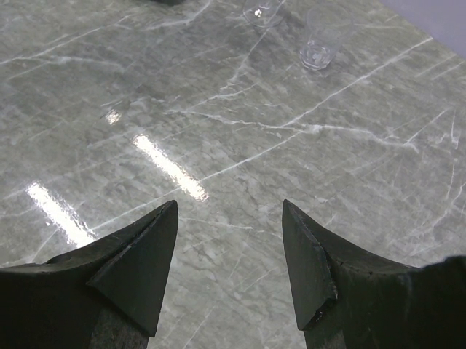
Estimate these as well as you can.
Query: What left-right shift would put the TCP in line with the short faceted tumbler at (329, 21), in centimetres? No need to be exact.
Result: 15 right
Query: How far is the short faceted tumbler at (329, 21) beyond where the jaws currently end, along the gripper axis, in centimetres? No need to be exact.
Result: 41
